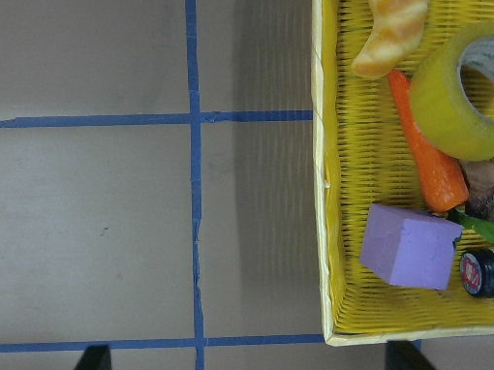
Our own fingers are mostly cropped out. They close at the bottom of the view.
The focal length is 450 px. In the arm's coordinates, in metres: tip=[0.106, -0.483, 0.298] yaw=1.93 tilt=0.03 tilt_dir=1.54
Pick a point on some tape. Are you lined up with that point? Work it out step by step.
Tape: pixel (486, 46)
Going straight down, the gripper lands at: (217, 215)
Error right in the image ≈ 0.233 m
Error up in the image ≈ 0.150 m
Image right, in the arm's axes = (cos(yaw), sin(yaw)) = (cos(1.93), sin(1.93)) = (-0.352, 0.936)
Image up, in the arm's axes = (-sin(yaw), cos(yaw)) = (-0.936, -0.352)
Move = error right × image right + error up × image up = 0.233 × (-0.352, 0.936) + 0.150 × (-0.936, -0.352) = (-0.222, 0.165) m
Goal = tip + move = (0.106, -0.483) + (-0.222, 0.165) = (-0.116, -0.318) m
Distance to move = √((-0.222)² + 0.165²) = 0.277 m
Lined up (within 0.02 m)? 0.277 ≥ 0.02, so no
